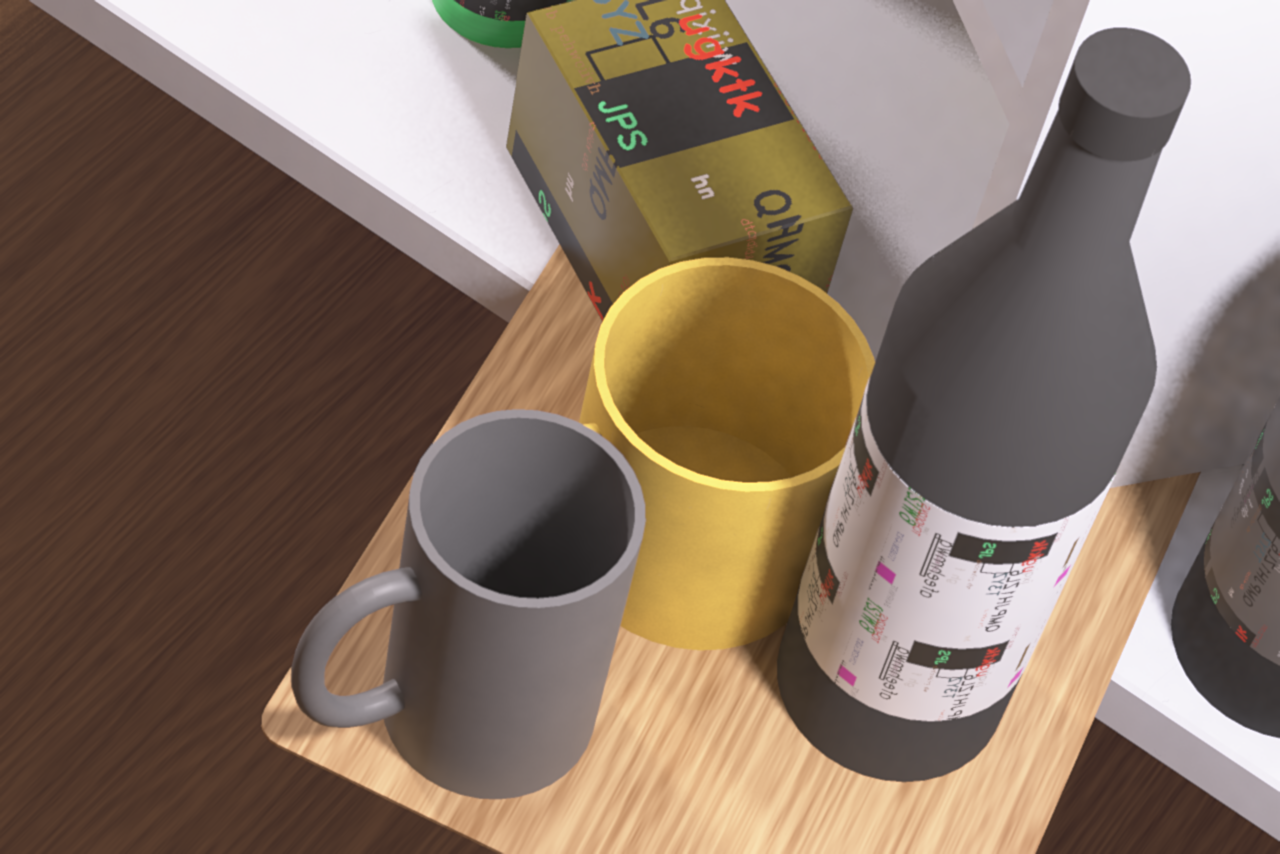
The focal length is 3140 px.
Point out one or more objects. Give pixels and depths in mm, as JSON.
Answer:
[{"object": "mug", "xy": [732, 413], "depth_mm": 1063}, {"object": "box", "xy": [666, 146], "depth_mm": 1052}]

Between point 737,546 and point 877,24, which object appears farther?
point 877,24

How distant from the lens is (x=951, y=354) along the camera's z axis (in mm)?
853

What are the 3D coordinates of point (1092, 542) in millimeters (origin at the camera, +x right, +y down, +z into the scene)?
(154, 39, 1073)

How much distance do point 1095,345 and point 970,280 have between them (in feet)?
0.124

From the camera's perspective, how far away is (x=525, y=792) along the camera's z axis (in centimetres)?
98.5

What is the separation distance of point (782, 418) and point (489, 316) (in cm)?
100.3

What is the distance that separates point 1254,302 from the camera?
1.012 m

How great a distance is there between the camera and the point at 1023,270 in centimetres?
83.3

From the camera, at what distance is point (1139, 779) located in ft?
6.258

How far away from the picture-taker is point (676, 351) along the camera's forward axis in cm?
103.4

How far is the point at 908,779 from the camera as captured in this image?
100.7 cm

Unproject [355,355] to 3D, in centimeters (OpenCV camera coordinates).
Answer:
(-18.2, -4.6, 200.9)

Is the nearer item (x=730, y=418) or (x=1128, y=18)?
(x=1128, y=18)

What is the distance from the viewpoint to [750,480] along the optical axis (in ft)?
3.488

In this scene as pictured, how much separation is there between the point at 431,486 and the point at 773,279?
14.2cm

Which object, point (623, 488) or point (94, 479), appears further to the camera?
point (94, 479)

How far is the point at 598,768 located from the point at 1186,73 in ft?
1.060
